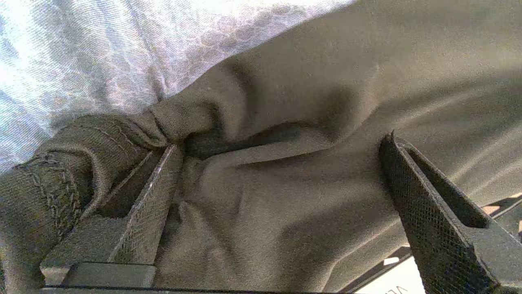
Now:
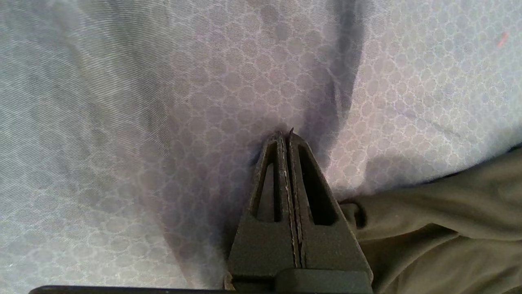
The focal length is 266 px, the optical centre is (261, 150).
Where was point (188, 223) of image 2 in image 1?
out of view
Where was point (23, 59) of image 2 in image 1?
out of view
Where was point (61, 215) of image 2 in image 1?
out of view
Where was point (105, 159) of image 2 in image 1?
out of view
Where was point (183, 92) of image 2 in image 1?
out of view
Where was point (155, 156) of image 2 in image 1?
out of view
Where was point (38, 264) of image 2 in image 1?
out of view
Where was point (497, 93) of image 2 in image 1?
out of view
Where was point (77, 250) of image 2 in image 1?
out of view
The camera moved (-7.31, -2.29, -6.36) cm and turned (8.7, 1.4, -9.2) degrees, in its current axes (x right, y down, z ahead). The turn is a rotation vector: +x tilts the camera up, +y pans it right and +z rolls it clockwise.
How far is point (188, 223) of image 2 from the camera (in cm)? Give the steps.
Match in image 1: out of view, so can't triangulate
Depth by eye ~ 12.2 cm
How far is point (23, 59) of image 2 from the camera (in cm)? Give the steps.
Match in image 1: out of view, so can't triangulate
Depth by eye ~ 8.7 cm
